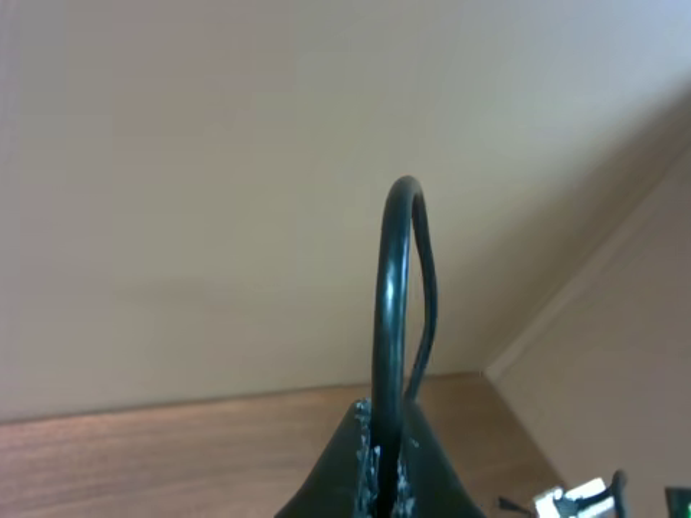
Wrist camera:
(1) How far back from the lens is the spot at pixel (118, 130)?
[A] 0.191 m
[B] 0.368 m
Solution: B
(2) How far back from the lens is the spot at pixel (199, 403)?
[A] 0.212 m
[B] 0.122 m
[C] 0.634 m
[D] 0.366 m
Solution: C
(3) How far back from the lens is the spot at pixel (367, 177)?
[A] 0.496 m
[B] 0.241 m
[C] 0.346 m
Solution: A
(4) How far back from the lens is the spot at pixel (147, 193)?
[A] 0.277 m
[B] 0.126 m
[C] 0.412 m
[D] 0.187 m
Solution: C
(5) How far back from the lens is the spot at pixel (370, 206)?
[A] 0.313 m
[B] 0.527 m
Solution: B
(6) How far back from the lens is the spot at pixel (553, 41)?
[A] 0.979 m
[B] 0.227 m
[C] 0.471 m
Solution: C
